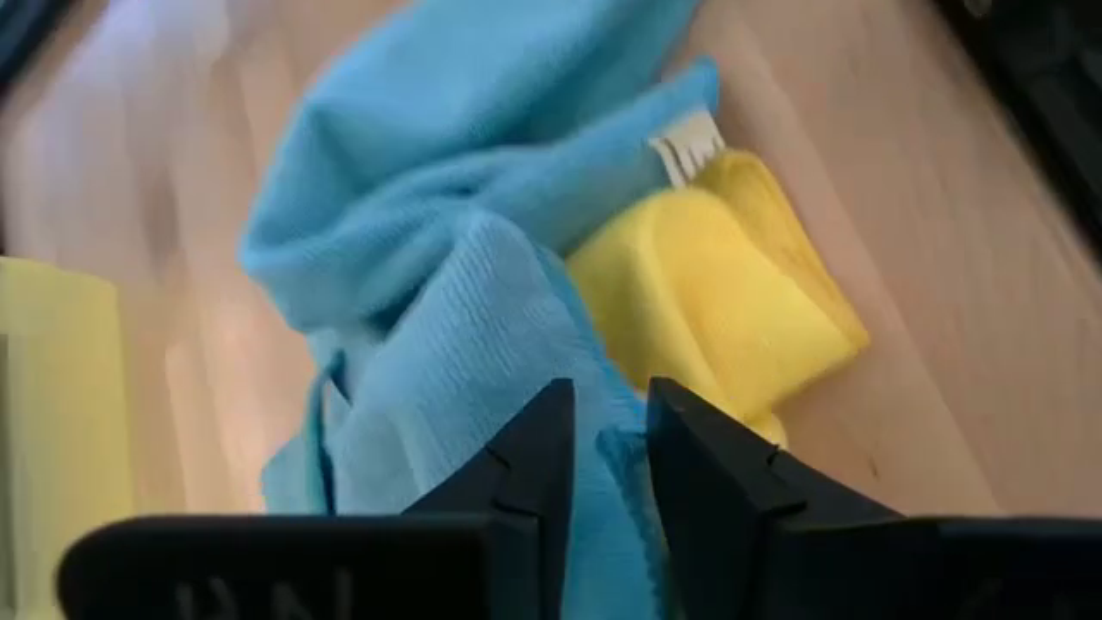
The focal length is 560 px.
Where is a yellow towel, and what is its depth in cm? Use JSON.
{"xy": [724, 295], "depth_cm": 17.8}
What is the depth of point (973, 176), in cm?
17.4
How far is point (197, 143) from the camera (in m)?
0.40
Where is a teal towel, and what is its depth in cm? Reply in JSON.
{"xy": [451, 328], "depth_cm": 13.6}
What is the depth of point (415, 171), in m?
0.20
